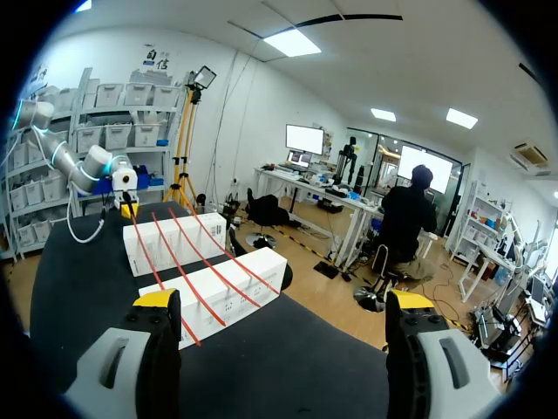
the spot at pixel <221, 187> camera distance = 287 cm
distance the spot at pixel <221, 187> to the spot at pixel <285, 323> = 282 cm
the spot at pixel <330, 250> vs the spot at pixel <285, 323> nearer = the spot at pixel <285, 323>
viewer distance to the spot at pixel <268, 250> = 38 cm
